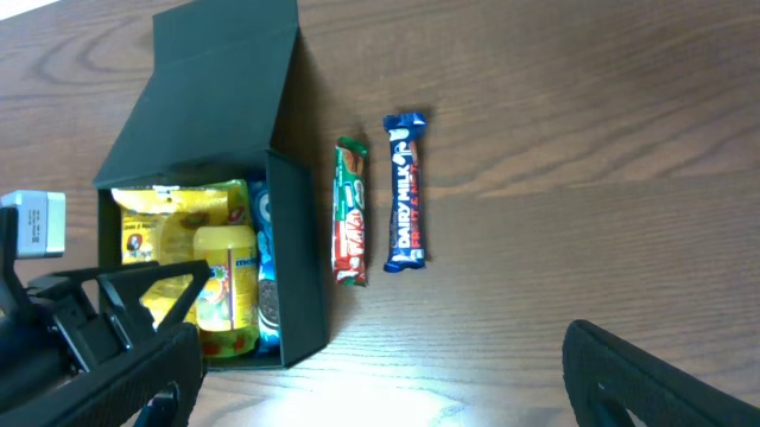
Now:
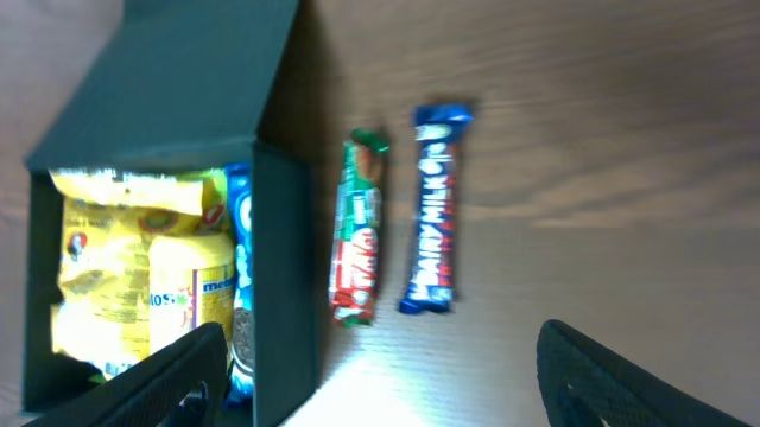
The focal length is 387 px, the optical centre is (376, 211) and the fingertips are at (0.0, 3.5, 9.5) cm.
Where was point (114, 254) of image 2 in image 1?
[164, 247]
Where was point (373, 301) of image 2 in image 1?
[365, 267]
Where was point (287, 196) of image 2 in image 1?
[294, 191]
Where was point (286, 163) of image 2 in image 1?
[293, 166]
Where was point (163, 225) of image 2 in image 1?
[199, 224]
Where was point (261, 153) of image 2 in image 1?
[274, 158]
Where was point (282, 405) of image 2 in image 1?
[301, 348]
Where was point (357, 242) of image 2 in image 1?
[349, 220]
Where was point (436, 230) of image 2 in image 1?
[406, 206]
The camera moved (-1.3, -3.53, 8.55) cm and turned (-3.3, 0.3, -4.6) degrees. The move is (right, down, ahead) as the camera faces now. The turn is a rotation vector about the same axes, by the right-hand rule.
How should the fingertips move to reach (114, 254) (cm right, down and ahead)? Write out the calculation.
Same point in image 1: (164, 247)
Lens distortion: small
With the camera's turn undone = (164, 247) rotated by (3.3, -0.3, 4.6) degrees = (161, 208)
Shift in x = 161 - 114 = 47 px
Pixels from centre = 161 - 376 = -215 px
Depth = (focal length * move right - pixels from centre * move ahead) / shift = (387 * (-1.3) - (-215) * 8.55) / 47 = (-503.1 - (-1838.25)) / 47 = 1335.15 / 47 = 28.4 cm
Right of the camera ~ -19.4 cm
Down from the camera ~ 3.2 cm
From the fingertips = (right, down, depth) - fingertips = (-19.4, 3.2, 28.4) - (0.0, 3.5, 9.5) = (-19.4, -0.3, 18.9) cm
Would the fingertips close on that exact spot? no
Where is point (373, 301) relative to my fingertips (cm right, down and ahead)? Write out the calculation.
Same point in image 1: (365, 267)
Lens distortion: small
With the camera's turn undone = (365, 267) rotated by (3.3, -0.3, 4.6) degrees = (360, 243)
Shift in y = 243 - 301 = -58 px
Pixels from centre = 243 - 211 = 32 px
Depth = (focal length * move down - pixels from centre * move ahead) / shift = (387 * (-3.53) - 32 * 8.55) / (-58) = (-1366.11 - 273.6) / (-58) = -1639.71 / (-58) = 28.3 cm
Right of the camera = (x - centre x) * depth / focal length = (373 - 376) * 28.3 / 387 = -0.2 cm
Down from the camera = (y - centre y) * depth / focal length = (301 - 211) * 28.3 / 387 = 6.6 cm
From the fingertips = (right, down, depth) - fingertips = (-0.2, 6.6, 28.3) - (0.0, 3.5, 9.5) = (-0.2, 3.1, 18.8) cm
Would the fingertips close on that exact spot? no
